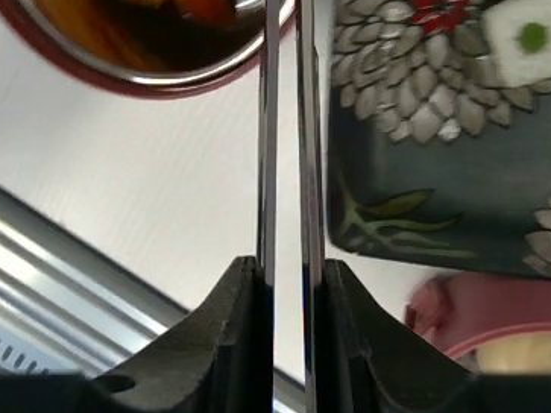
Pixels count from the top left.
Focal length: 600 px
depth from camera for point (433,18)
28.5 cm.
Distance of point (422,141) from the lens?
31.6 cm.
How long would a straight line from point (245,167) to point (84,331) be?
18.9 cm.
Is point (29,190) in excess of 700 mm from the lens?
No.
